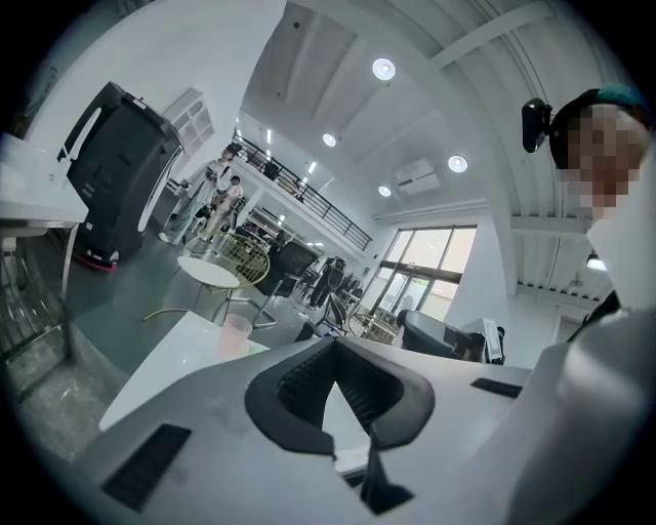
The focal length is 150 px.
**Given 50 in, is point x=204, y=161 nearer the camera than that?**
No.

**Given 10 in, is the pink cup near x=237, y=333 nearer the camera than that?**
No.

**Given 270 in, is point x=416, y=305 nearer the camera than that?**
Yes.

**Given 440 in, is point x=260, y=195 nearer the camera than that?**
Yes.

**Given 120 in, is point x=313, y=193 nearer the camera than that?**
No.

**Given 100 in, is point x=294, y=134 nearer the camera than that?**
No.

